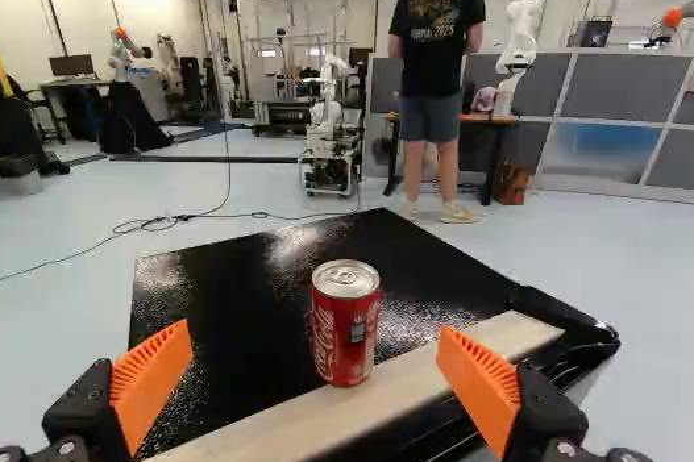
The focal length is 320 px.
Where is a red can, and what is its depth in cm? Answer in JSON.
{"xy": [344, 327], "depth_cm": 24.4}
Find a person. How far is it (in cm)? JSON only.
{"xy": [433, 50], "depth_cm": 202.5}
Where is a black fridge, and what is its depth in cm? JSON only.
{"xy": [239, 295], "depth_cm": 40.4}
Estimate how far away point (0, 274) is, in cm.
192.4
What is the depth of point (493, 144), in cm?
281.6
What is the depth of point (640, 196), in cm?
289.9
